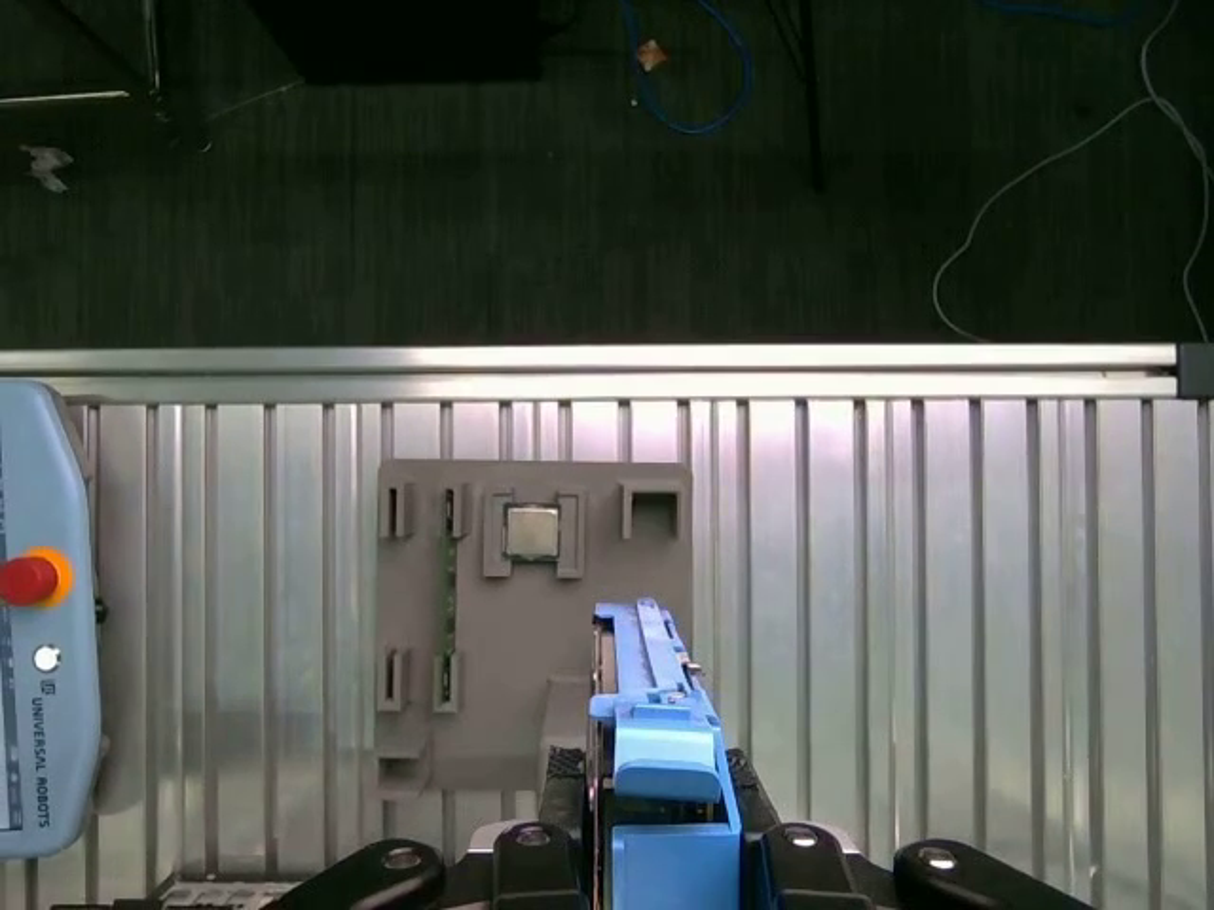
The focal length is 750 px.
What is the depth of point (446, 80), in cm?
132.3
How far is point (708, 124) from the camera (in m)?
1.327
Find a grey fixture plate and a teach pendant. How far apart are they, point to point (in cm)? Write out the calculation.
Grey fixture plate: at (532, 624), depth: about 48.9 cm
Teach pendant: at (40, 643), depth: about 45.4 cm
Gap across the image: about 29.8 cm
Depth gap = 48.9 - 45.4 = 3.5 cm
Total distance = sqrt(gap across the image^2 + depth gap^2) = sqrt(29.8^2 + 3.5^2) = 30.0 cm
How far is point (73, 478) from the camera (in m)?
0.456
